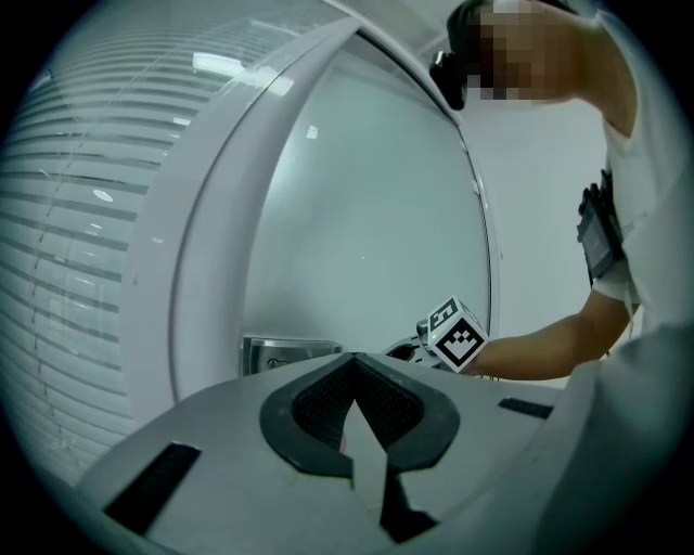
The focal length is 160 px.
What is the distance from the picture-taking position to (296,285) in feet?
1.131

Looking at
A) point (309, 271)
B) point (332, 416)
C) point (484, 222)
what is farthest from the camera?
point (484, 222)

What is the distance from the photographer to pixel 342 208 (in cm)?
40.2

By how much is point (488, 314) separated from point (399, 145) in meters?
0.801

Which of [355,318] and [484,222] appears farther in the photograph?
[484,222]

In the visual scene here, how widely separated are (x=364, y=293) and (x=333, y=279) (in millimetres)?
86

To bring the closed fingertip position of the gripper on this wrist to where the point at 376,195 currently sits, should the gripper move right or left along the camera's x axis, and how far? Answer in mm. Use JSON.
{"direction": "right", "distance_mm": 73}

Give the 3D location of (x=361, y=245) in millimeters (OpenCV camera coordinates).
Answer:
(32, -77, 410)

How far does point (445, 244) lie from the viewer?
1.695ft

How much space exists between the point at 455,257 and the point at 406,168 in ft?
1.197

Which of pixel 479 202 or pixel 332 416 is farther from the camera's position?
pixel 479 202

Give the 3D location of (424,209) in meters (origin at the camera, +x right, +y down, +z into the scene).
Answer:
(0.255, -0.224, 0.503)

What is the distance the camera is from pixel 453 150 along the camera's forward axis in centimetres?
63.7

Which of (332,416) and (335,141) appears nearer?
(332,416)

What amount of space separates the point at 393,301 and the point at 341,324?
153 millimetres

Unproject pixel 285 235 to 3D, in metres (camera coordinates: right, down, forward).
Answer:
(-0.140, -0.089, 0.344)

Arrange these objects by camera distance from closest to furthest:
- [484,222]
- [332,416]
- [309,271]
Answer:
[332,416]
[309,271]
[484,222]

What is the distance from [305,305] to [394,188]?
434 mm

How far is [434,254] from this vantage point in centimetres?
49.3

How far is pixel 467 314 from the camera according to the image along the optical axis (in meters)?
0.182

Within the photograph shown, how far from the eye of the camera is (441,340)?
7.36 inches

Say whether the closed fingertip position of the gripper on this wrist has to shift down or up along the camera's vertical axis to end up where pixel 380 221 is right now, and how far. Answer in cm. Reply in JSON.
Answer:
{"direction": "up", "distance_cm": 20.4}

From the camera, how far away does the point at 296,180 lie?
36.1cm

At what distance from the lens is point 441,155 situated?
0.602 m

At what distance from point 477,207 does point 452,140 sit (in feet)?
1.401

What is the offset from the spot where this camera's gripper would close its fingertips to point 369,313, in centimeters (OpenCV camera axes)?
(4.2, 4.1, 28.7)

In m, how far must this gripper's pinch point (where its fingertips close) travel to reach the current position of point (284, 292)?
0.266
